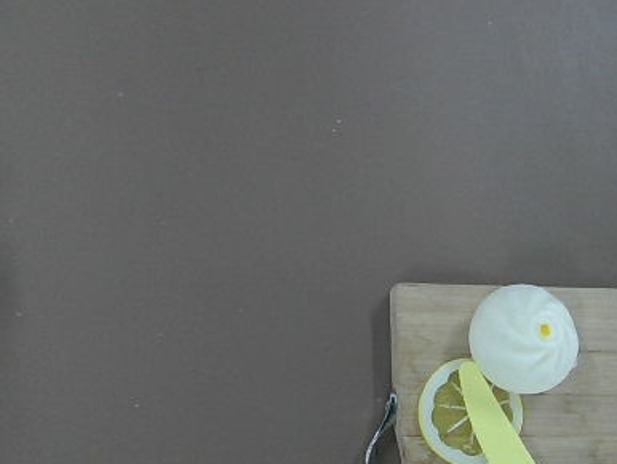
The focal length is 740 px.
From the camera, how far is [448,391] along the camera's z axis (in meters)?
0.336

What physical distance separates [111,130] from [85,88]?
2.7 cm

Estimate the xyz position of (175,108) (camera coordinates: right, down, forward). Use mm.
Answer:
(-69, -64, 397)

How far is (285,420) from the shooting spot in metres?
0.352

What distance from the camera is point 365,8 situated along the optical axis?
42.8 centimetres

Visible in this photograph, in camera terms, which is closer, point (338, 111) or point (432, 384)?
point (432, 384)

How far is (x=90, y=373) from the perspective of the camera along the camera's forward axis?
351 millimetres

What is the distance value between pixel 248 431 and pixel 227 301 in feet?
0.208

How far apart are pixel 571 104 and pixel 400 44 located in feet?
0.343

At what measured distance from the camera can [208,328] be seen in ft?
1.187

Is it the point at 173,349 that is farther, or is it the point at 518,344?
the point at 173,349

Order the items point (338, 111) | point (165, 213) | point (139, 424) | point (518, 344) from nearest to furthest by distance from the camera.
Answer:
1. point (518, 344)
2. point (139, 424)
3. point (165, 213)
4. point (338, 111)

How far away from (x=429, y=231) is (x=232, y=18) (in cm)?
15.8

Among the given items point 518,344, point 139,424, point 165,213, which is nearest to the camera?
point 518,344

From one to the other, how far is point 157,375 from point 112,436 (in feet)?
0.110

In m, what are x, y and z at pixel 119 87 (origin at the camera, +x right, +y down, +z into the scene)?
(-0.098, -0.075, 0.398)

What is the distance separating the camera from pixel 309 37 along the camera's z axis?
41.9cm

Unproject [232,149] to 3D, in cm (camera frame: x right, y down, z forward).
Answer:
(-3.9, -4.3, 39.3)

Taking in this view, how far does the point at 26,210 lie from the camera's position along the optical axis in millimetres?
374

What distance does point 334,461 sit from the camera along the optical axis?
349 millimetres

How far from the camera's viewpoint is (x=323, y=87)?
16.14 inches

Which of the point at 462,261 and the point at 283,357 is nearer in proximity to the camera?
the point at 283,357

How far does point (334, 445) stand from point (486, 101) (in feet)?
0.681
